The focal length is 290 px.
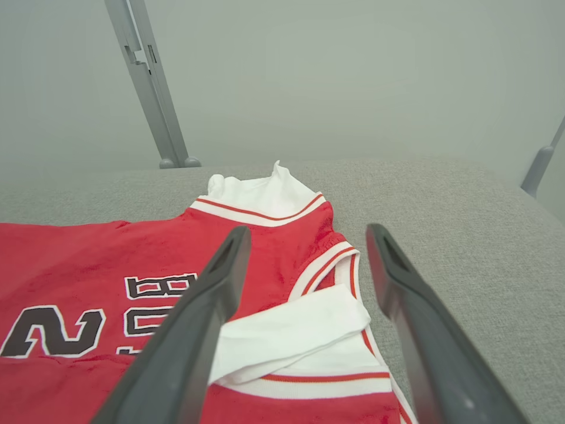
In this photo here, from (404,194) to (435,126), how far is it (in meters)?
0.450

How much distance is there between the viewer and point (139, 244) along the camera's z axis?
292 millimetres

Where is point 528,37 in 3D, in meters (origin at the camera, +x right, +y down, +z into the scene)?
(0.523, -0.372, 0.574)

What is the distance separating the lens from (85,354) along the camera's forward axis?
0.718ft

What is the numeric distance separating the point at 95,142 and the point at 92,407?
732mm

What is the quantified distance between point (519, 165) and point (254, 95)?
0.741m

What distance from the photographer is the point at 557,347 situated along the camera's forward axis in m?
0.205

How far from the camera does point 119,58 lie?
63.2 cm

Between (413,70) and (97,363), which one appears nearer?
(97,363)

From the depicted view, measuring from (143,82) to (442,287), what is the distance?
709 mm

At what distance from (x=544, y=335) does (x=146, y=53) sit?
77.6 centimetres

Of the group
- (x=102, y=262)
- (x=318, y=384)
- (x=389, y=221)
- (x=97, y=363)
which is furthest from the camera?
(x=389, y=221)

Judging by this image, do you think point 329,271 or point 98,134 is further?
point 98,134

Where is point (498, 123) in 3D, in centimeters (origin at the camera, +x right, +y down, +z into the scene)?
(54.0, -22.0, 69.1)

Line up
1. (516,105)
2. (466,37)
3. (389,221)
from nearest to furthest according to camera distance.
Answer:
(389,221)
(466,37)
(516,105)

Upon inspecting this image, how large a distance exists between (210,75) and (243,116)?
0.369ft

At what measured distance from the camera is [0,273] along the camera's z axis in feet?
0.945

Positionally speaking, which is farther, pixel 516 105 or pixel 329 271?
pixel 516 105

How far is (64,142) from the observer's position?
758 millimetres

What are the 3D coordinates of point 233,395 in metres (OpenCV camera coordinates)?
(-0.031, 0.118, 0.186)

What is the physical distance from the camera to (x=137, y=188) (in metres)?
0.415

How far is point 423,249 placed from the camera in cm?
28.5

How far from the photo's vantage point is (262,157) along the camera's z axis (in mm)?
765
